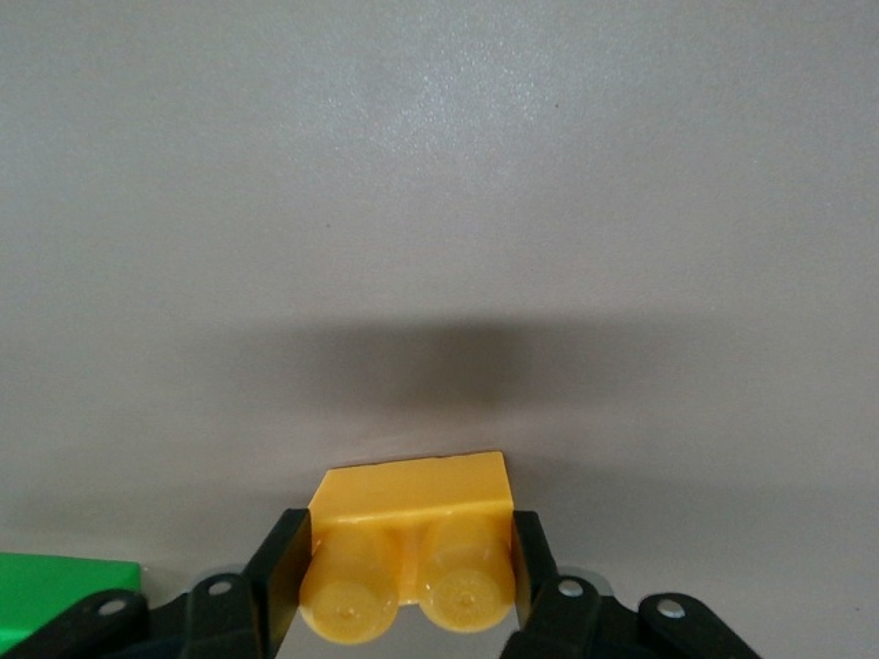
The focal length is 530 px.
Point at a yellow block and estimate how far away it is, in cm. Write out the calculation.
Pixel: (409, 532)
Edge pixels: (397, 461), (411, 603)
Apparent size = sqrt((411 - 397)^2 + (603 - 461)^2) = 143 px
True size ≈ 4.6 cm
Distance = focal length * true size / apparent size = 530 * 4.6 / 143 = 17.0 cm
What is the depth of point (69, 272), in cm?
17.9
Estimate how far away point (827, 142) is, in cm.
16.0
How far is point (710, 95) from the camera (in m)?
0.158
